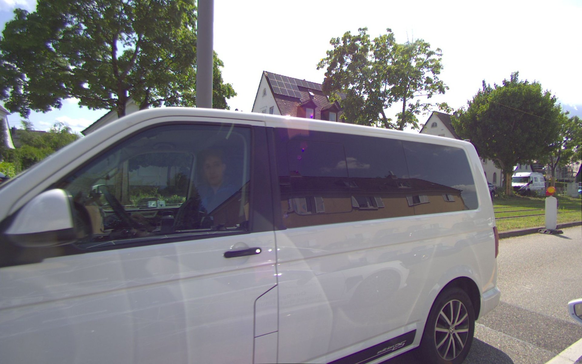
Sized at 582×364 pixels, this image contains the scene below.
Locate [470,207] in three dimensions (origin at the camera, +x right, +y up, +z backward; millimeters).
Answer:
(1574, -197, -2649)

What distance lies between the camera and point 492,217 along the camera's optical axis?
2801mm

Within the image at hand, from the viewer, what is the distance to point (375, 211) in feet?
6.84

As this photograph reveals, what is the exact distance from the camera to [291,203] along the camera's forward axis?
2355mm

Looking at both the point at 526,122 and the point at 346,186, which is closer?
the point at 346,186

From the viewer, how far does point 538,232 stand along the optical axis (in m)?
9.51

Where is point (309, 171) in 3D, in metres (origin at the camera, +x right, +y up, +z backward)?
(0.13, 0.09, -2.36)

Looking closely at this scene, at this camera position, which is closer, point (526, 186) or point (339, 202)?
point (339, 202)

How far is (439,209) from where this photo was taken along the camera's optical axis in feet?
7.50

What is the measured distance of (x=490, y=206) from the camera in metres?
2.78

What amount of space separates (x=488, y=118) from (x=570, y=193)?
19028mm

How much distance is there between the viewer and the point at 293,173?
7.41ft

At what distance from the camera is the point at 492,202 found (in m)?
2.70

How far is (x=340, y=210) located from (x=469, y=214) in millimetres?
1475

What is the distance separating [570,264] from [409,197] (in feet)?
19.7

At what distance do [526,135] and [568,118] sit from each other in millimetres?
10182

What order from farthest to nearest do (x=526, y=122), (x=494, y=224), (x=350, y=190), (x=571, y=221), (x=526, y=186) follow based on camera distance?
(x=526, y=186)
(x=526, y=122)
(x=571, y=221)
(x=494, y=224)
(x=350, y=190)

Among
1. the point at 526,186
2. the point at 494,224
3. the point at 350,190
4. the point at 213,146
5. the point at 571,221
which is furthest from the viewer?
the point at 526,186

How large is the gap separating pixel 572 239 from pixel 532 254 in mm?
3155

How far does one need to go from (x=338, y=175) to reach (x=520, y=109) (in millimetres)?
34186

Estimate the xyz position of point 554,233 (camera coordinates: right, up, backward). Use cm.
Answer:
(841, -151, -959)

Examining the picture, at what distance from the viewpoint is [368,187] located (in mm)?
2079
